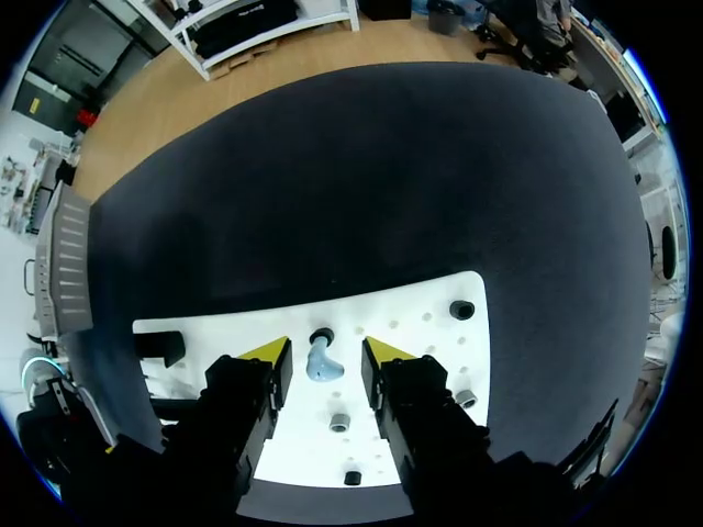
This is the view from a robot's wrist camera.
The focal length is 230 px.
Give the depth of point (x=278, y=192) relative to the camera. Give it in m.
0.152

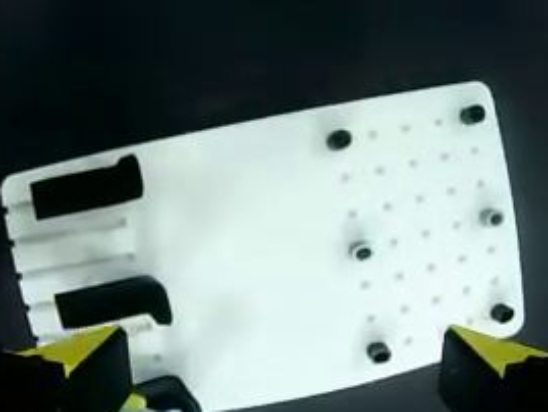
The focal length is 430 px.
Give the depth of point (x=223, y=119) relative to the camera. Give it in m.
0.231

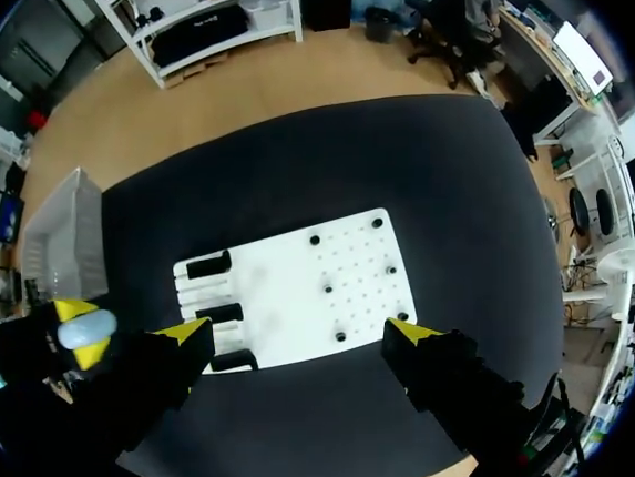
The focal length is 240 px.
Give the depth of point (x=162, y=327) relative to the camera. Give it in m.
0.267

